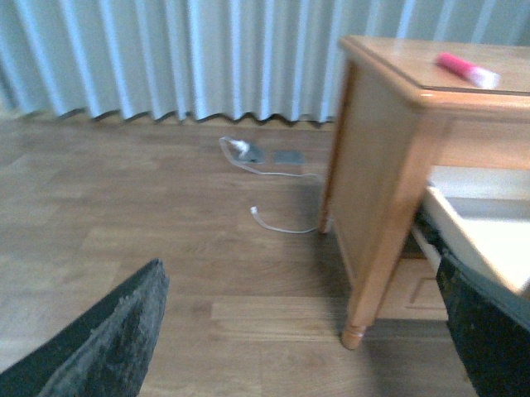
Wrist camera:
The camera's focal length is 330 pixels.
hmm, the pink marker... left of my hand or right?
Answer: right
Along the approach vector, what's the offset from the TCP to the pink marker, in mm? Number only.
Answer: 298
